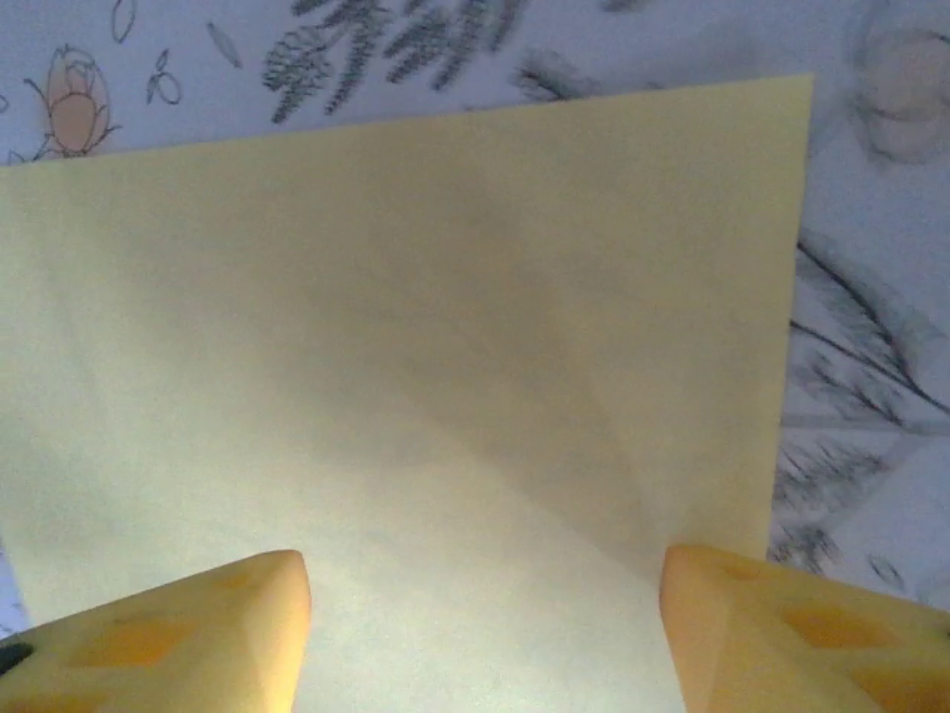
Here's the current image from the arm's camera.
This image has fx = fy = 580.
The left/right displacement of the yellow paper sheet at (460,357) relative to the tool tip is 0.004m left.
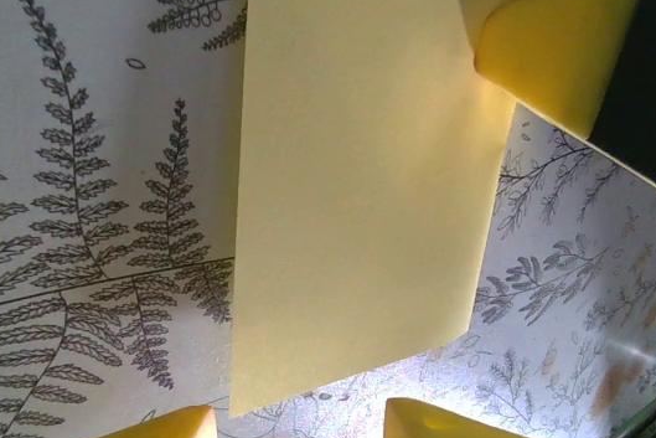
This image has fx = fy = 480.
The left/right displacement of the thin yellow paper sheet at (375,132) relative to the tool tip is 0.018m right.
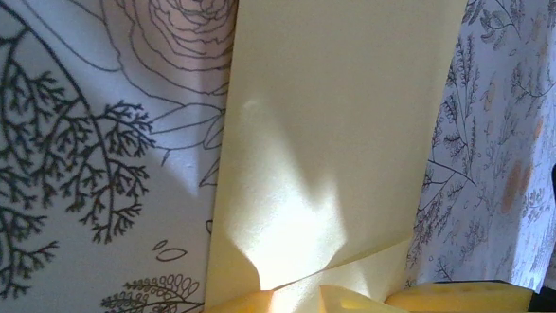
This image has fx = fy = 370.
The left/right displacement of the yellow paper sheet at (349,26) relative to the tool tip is 0.013m right.
